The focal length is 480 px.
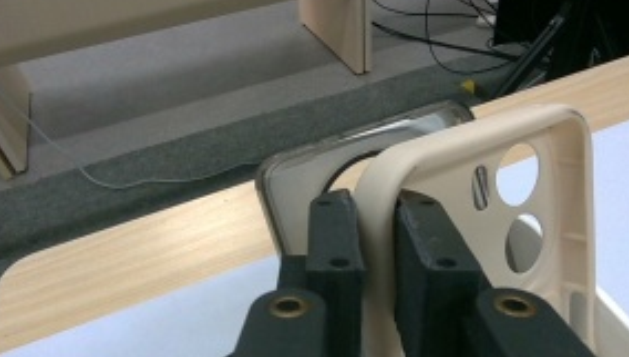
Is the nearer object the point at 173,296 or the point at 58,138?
the point at 173,296

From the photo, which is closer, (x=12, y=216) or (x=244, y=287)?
(x=244, y=287)

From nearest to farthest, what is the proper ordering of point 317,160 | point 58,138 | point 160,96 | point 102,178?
1. point 317,160
2. point 102,178
3. point 58,138
4. point 160,96

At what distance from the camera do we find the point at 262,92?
1.807 meters

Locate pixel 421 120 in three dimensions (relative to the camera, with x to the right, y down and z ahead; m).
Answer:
(0.038, -0.020, 0.168)

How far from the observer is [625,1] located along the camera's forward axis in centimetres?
127.4

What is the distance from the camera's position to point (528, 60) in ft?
4.606

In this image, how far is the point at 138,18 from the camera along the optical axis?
1438 millimetres

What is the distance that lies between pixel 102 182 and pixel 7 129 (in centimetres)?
36.7

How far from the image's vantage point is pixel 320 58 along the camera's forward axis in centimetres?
194.8

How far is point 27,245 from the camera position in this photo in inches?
52.51

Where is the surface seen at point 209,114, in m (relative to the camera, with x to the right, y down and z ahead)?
(-0.369, -0.225, 1.724)

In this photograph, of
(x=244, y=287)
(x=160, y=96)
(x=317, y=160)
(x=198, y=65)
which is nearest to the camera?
(x=317, y=160)

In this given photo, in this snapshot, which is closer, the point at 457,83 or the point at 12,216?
the point at 12,216

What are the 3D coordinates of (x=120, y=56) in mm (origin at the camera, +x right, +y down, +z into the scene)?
(-840, -528, 2140)

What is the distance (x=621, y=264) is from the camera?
26.8 centimetres

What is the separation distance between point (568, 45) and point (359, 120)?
0.658 metres

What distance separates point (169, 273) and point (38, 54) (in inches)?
52.47

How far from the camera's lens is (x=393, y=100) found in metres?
1.669

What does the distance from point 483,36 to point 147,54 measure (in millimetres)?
1426

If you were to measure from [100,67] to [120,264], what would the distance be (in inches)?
77.51

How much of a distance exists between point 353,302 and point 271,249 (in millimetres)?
257

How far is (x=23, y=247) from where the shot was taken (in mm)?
1326
